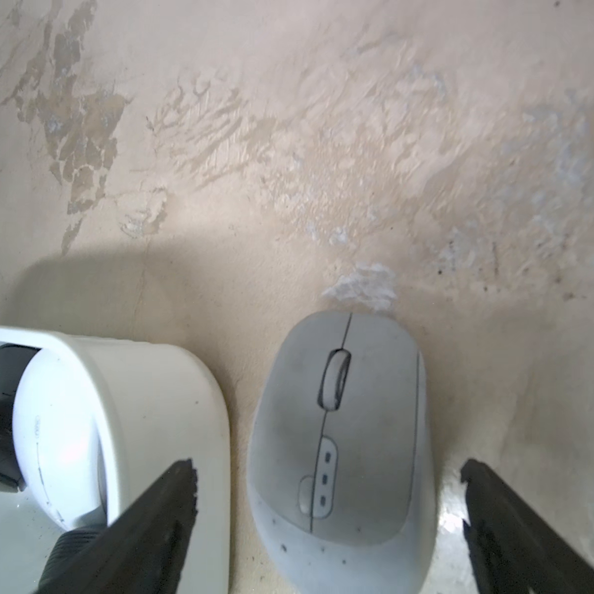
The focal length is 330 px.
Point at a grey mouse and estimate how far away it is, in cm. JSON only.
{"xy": [341, 438], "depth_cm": 10.6}
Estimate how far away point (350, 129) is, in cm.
14.5
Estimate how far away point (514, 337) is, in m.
0.115
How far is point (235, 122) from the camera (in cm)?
17.6
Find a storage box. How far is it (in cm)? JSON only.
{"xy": [167, 370], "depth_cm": 14.5}
